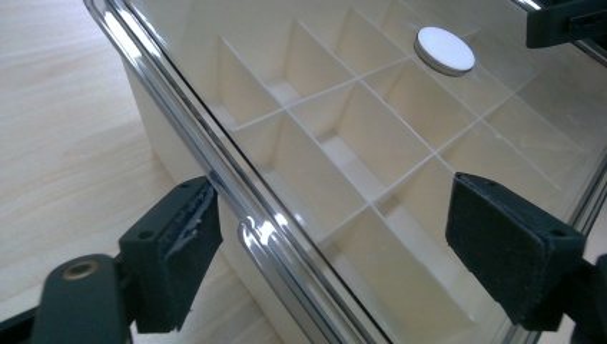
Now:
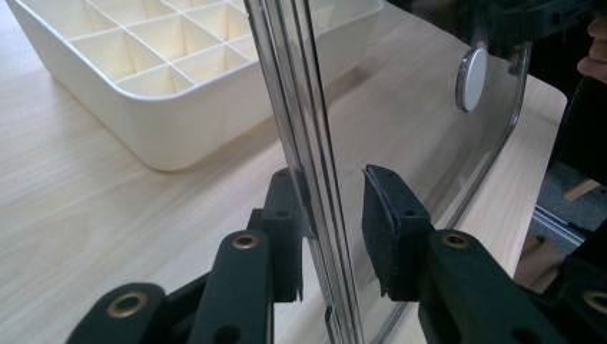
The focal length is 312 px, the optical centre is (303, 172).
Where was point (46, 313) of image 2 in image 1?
out of view
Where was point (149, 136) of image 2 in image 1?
out of view
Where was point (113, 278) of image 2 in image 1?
out of view
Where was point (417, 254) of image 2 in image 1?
on the gripper
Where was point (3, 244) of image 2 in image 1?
out of view
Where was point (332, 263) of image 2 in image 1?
moved
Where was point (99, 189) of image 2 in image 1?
out of view
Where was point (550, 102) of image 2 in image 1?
out of view
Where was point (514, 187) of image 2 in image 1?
out of view
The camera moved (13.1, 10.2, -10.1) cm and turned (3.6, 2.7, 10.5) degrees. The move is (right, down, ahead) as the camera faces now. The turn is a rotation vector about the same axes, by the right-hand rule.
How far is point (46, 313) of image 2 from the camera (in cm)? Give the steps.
In image 1: out of view, so can't triangulate
Estimated depth ≈ 16.9 cm
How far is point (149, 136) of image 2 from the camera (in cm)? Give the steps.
In image 1: out of view, so can't triangulate
Estimated depth ≈ 20.2 cm
